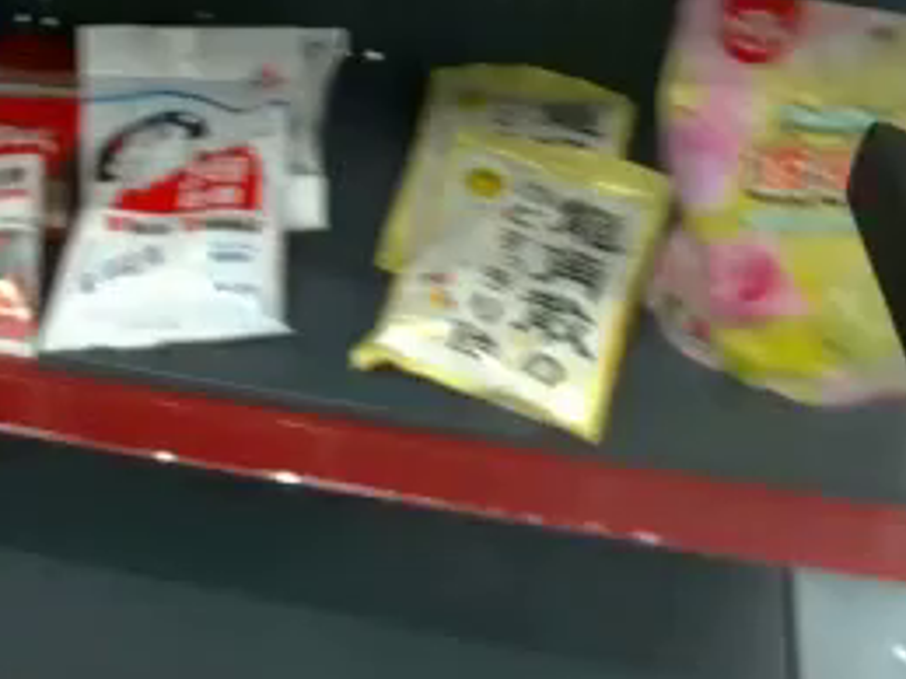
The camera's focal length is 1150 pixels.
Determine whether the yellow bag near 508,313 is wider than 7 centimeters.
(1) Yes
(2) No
1
